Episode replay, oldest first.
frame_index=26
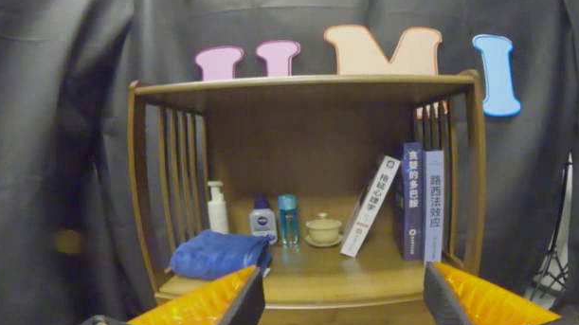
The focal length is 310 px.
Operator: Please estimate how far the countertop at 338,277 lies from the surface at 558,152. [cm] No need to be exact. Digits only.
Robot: 94
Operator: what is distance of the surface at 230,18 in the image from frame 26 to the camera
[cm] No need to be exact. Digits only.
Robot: 84
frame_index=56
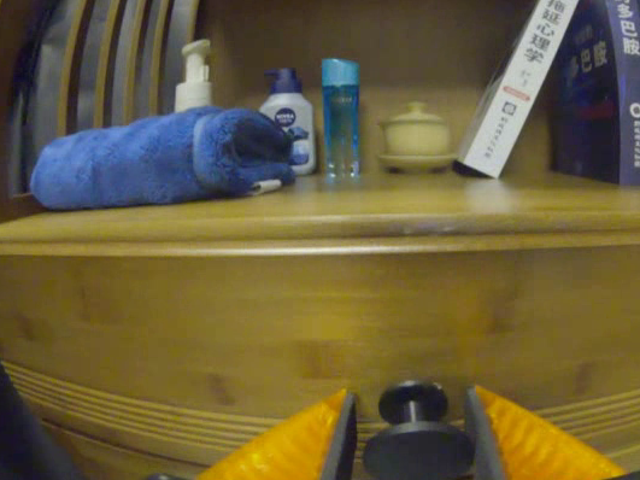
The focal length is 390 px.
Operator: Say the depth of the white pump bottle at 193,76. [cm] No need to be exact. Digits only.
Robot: 39
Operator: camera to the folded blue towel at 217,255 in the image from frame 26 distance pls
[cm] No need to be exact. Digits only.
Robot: 53
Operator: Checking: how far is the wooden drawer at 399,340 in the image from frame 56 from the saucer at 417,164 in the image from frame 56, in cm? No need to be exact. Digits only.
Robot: 26
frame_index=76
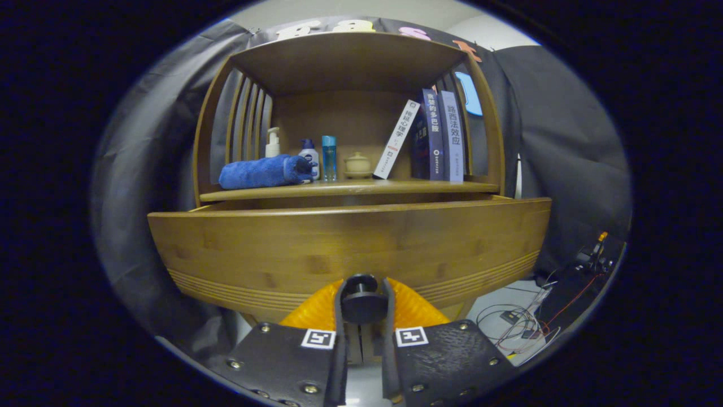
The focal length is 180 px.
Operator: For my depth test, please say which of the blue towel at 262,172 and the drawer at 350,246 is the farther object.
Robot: blue towel
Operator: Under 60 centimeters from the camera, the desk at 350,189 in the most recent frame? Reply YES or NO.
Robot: YES
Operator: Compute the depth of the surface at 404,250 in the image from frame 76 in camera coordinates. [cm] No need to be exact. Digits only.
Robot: 15
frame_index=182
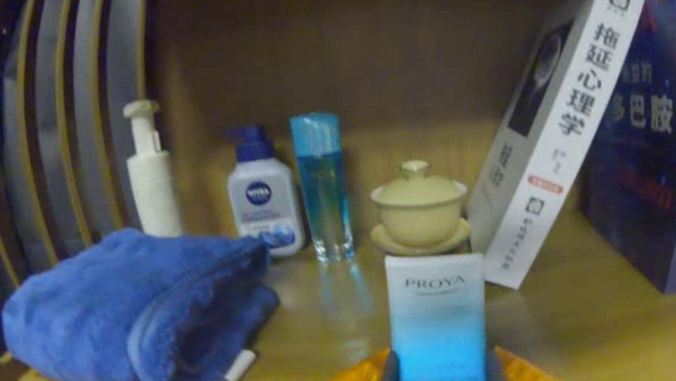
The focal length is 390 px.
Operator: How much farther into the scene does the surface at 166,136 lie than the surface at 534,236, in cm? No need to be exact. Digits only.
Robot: 20
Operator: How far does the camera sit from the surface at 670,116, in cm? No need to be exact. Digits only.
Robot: 17
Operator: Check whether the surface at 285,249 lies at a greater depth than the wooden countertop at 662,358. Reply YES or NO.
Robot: YES
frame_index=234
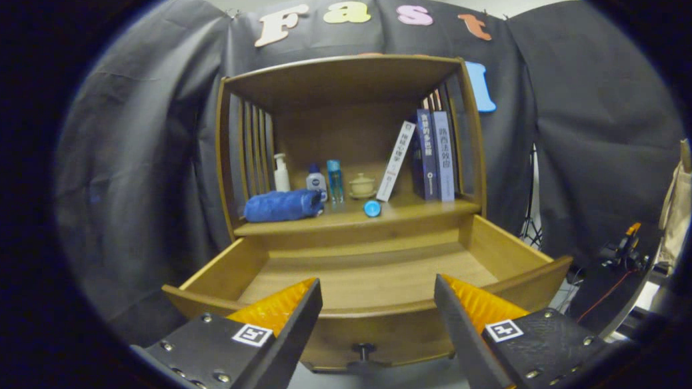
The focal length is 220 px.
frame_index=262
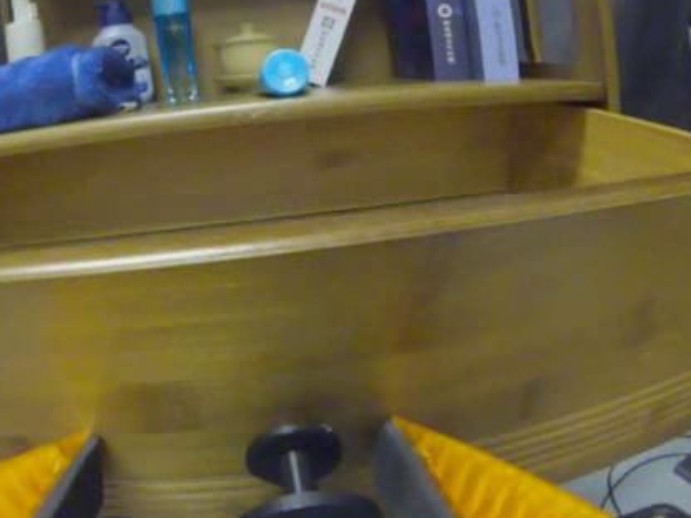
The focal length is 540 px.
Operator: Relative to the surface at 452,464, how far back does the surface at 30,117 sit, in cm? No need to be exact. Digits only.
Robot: 20
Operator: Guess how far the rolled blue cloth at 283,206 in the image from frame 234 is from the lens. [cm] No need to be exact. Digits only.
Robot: 46
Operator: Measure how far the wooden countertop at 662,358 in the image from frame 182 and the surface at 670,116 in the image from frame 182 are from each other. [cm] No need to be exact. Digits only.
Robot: 17
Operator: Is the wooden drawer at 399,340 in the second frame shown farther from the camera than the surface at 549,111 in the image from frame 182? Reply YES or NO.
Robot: NO
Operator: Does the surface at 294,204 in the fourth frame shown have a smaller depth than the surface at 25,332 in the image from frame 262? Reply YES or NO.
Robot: NO
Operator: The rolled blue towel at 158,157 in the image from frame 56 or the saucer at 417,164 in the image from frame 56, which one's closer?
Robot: rolled blue towel
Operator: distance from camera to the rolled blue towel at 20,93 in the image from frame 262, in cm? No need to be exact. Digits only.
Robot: 31
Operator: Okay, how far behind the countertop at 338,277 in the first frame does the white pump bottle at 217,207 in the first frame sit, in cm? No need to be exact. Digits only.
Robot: 17
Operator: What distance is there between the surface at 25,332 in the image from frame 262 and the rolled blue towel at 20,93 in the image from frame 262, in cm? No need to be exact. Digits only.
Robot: 29
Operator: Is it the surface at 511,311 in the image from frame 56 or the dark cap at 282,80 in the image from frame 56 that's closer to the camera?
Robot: surface at 511,311 in the image from frame 56
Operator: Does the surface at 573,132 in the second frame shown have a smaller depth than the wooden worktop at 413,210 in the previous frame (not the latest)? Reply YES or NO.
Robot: YES
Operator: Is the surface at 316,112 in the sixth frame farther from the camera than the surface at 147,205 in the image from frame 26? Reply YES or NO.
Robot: NO
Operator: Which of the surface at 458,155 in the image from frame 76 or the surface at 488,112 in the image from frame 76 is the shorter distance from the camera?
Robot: surface at 488,112 in the image from frame 76
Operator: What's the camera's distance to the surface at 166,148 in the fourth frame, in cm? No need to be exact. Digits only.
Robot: 43
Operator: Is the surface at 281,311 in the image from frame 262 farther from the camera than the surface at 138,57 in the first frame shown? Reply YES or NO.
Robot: NO
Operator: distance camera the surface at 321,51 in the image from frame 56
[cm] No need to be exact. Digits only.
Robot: 45
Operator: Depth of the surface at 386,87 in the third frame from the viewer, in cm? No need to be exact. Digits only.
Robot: 50
